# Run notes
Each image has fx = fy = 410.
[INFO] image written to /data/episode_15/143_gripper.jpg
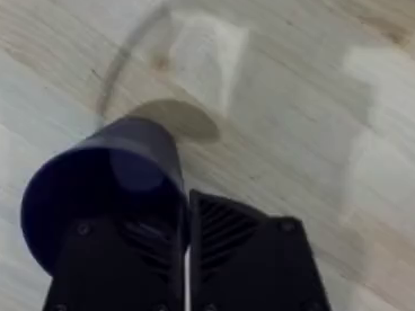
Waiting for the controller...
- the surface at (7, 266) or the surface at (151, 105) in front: the surface at (151, 105)
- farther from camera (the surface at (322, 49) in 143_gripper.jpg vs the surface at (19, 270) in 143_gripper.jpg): the surface at (19, 270) in 143_gripper.jpg
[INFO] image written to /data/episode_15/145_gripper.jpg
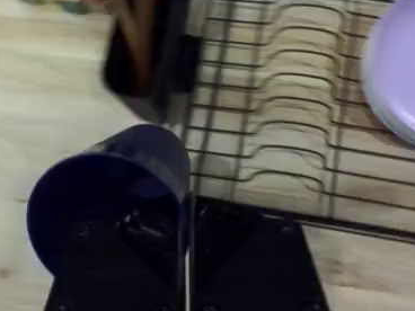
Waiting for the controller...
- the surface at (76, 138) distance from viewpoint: 19.3 inches
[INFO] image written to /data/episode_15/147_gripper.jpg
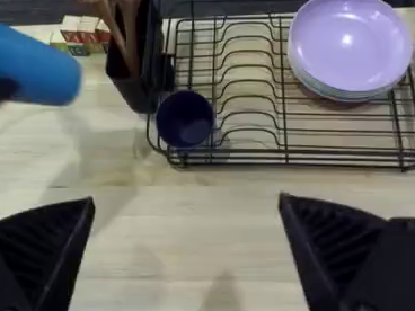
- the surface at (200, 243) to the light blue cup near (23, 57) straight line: 13.3 inches
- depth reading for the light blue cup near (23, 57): 14.2 inches
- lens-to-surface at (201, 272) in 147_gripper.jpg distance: 22.1 inches
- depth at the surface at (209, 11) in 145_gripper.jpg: 20.4 inches
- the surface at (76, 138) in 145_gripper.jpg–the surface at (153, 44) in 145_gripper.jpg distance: 6.4 inches
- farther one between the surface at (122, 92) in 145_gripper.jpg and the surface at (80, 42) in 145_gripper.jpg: the surface at (80, 42) in 145_gripper.jpg
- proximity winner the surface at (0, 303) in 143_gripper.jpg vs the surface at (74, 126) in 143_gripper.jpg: the surface at (74, 126) in 143_gripper.jpg
